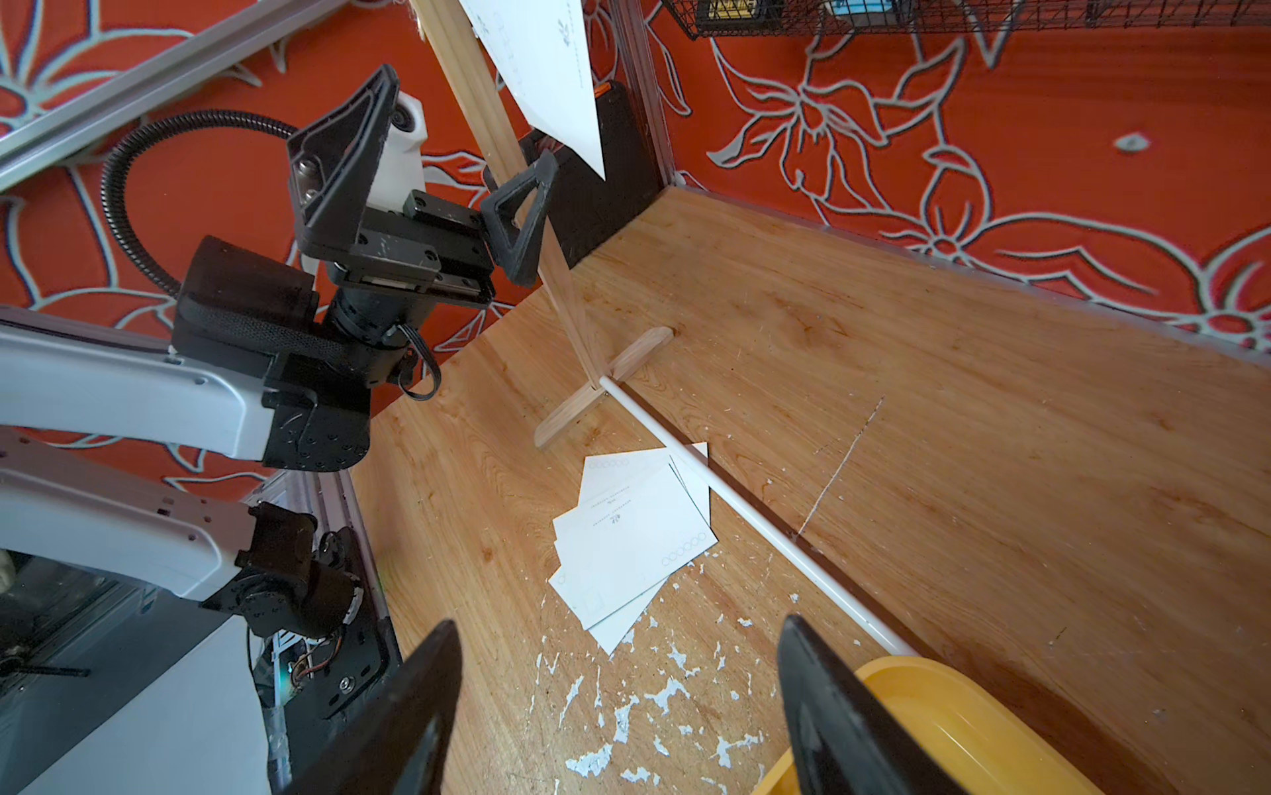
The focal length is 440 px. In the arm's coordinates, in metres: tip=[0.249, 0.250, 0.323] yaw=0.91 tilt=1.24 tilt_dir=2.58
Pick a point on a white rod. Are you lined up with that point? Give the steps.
White rod: pixel (682, 451)
Going straight down, the gripper lands at: (753, 779)
Offset right in the picture ≈ -0.023 m
Offset up in the picture ≈ 0.246 m
Picture right, in the arm's axes = (cos(yaw), sin(yaw)) = (cos(0.91), sin(0.91)) = (0.614, 0.790)
Picture up, in the arm's axes = (-sin(yaw), cos(yaw)) = (-0.790, 0.614)
Move = offset right · picture right + offset up · picture up = -0.023 · (0.614, 0.790) + 0.246 · (-0.790, 0.614) = (-0.208, 0.133) m
New position = tip + move = (0.249, 0.250) + (-0.208, 0.133) = (0.041, 0.383) m
Distance to move = √((-0.208)² + 0.133²) = 0.247 m
Lined up (within 0.02 m)? 0.247 ≥ 0.02, so no
